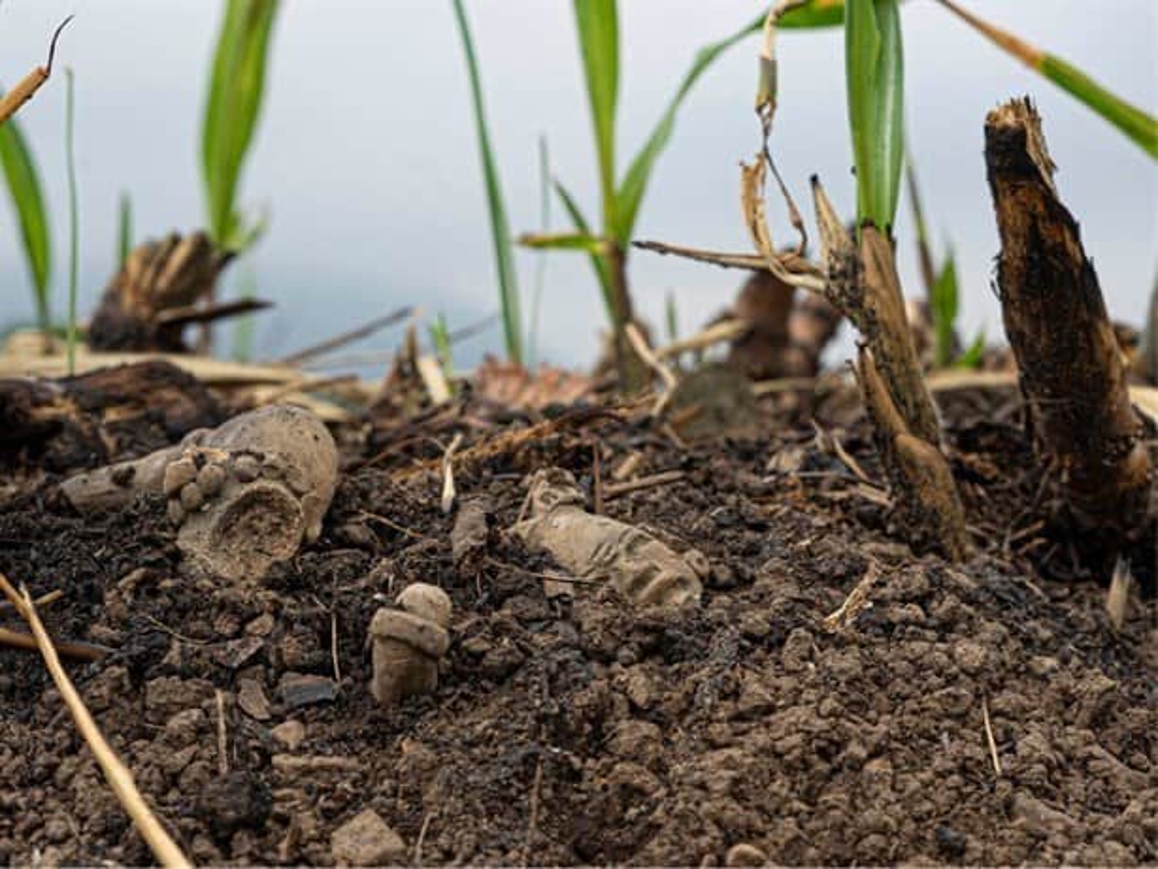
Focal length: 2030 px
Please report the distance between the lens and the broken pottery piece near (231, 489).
52.9 cm

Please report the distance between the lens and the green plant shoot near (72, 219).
67.7 cm

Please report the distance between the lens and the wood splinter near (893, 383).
57.8 cm

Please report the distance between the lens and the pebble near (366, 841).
45.3 cm

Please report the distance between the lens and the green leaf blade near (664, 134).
80.4 cm

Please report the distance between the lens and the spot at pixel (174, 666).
49.4 cm

